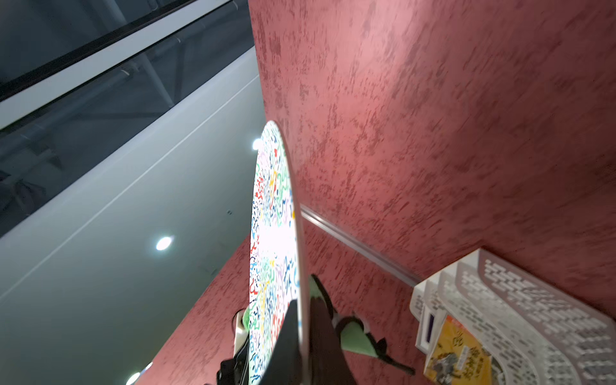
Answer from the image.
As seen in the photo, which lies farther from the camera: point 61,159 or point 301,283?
It's point 61,159.
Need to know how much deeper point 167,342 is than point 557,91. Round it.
Roughly 47 centimetres.
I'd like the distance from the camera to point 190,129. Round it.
That's 181 centimetres.
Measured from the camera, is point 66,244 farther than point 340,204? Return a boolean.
true
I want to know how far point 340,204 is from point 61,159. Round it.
Somewhere around 192 centimetres.
